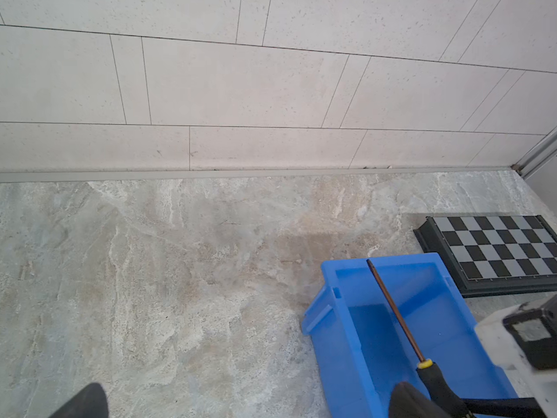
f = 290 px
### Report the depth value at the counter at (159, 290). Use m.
0.376 m

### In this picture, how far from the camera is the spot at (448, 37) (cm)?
48.0 cm

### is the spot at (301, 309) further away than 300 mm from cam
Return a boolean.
true

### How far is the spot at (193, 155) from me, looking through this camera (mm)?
517 mm

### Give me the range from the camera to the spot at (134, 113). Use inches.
17.0 in

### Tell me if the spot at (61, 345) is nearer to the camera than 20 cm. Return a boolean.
false

